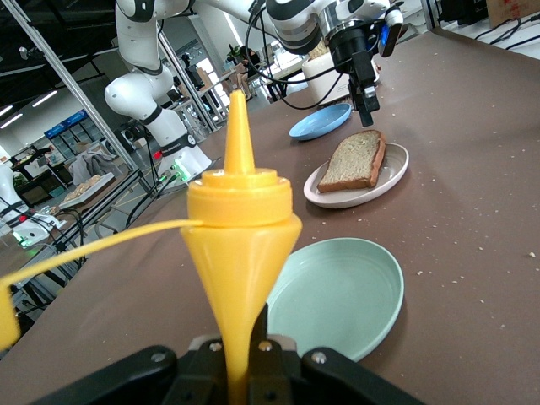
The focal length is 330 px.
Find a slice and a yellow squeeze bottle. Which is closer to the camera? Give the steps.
Slice: pixel (355, 164), depth ≈ 60.9 cm
Yellow squeeze bottle: pixel (245, 240), depth ≈ 10.7 cm
Comparison: 10.7 < 60.9
Closer to the camera: yellow squeeze bottle
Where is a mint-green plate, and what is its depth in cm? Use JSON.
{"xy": [336, 297], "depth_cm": 39.6}
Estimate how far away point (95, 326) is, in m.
0.618
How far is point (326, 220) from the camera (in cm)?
55.7
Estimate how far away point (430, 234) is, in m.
0.417
